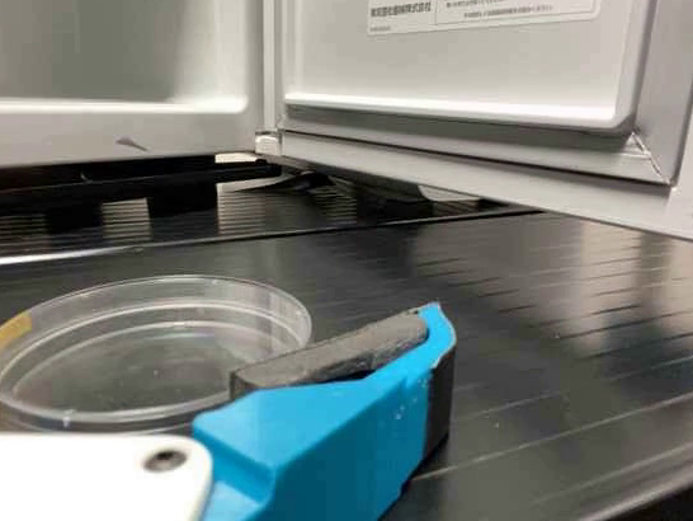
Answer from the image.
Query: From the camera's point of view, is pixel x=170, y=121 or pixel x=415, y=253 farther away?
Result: Pixel x=170, y=121
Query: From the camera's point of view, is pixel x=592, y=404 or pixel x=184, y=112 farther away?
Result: Pixel x=184, y=112
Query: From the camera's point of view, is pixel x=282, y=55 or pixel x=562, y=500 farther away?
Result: Pixel x=282, y=55
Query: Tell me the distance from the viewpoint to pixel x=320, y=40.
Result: About 42.4 cm
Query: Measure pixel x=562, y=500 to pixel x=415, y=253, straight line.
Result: About 22.2 cm
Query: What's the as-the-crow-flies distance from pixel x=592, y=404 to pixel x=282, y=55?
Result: About 36.4 cm
